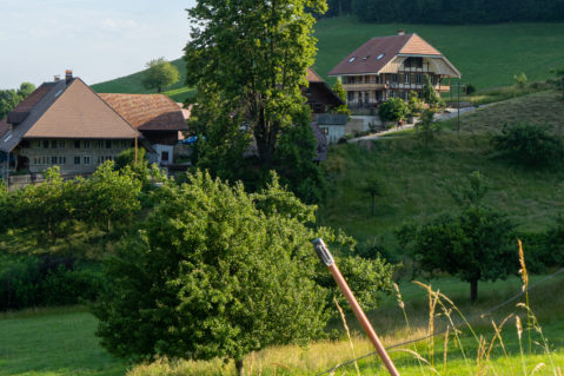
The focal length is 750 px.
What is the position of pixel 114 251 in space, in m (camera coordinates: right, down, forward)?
(-8.26, 3.11, 36.97)

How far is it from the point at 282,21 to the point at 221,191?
1495 cm

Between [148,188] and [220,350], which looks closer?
[220,350]

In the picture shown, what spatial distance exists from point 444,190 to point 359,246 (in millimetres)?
12069

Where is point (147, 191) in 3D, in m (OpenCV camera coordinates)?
(-7.18, 0.17, 39.87)

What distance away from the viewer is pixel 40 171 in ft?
151

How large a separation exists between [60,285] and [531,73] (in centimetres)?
5142

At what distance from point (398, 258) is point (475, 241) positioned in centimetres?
398

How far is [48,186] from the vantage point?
39.5 metres

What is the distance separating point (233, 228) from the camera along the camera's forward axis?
55.8ft

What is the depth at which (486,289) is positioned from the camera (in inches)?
1125

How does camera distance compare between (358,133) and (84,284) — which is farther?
(358,133)

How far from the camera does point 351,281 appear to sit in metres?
20.4

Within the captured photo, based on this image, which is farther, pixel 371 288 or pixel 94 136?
pixel 94 136

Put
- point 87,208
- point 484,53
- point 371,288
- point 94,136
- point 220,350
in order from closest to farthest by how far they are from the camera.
point 220,350
point 371,288
point 87,208
point 94,136
point 484,53

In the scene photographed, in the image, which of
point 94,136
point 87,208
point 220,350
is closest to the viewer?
point 220,350

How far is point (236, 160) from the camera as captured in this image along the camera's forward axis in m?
30.9

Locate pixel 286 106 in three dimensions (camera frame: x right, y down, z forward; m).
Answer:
(0.18, -3.40, 31.09)

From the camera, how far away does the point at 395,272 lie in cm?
3016

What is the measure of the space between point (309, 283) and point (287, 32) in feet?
51.6

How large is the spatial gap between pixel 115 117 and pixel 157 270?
32.6 m

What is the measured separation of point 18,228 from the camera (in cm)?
4022

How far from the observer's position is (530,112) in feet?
169
